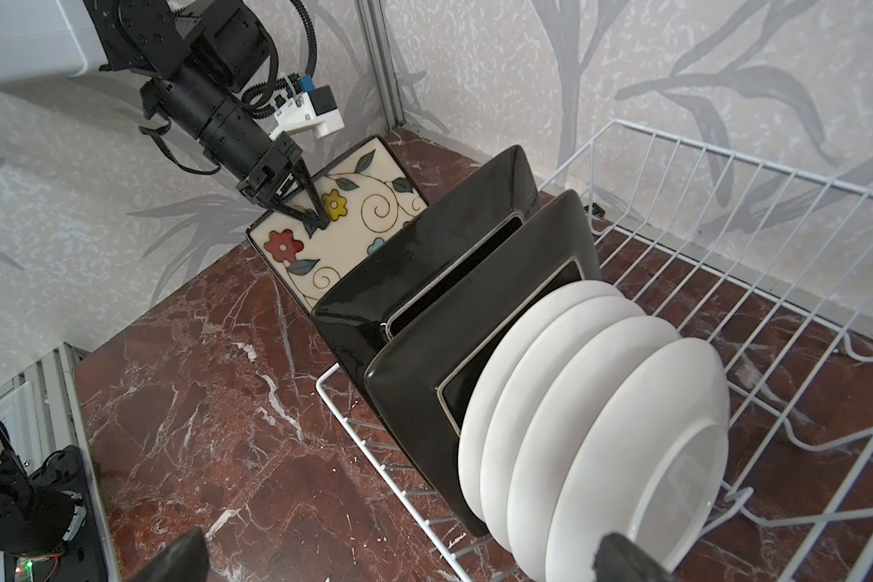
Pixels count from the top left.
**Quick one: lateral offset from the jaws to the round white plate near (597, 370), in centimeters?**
right 12.4

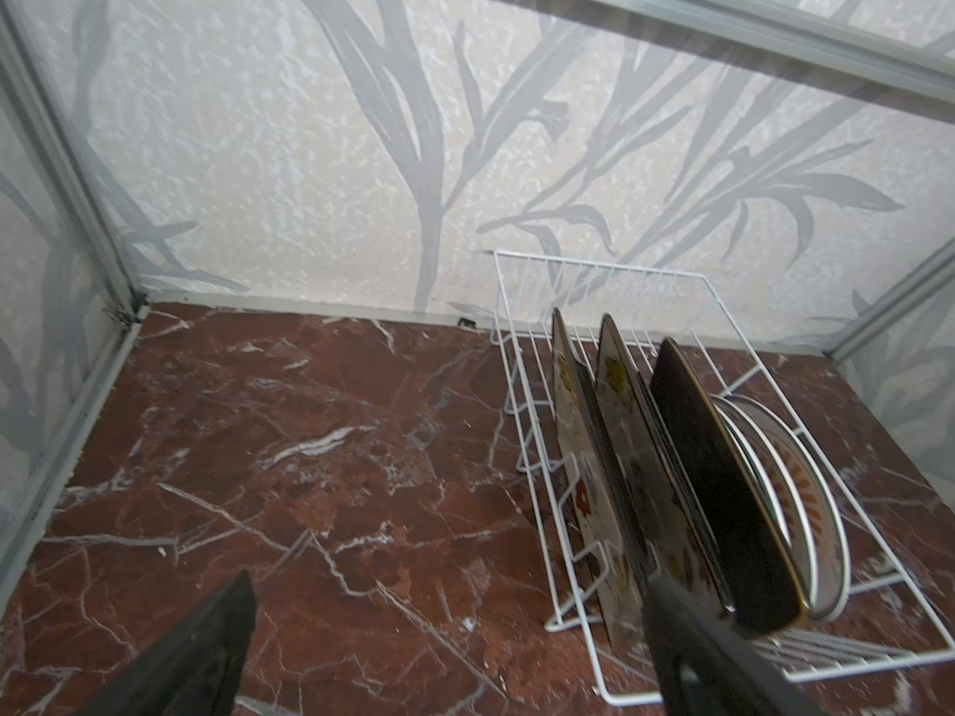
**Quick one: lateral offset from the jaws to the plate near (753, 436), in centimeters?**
right 25.8

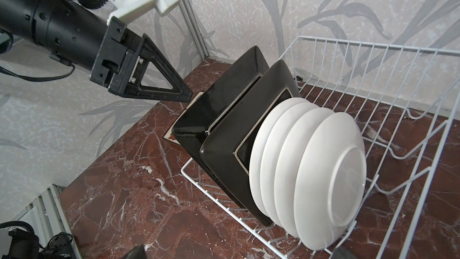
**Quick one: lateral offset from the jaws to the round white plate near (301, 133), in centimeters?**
right 9.1

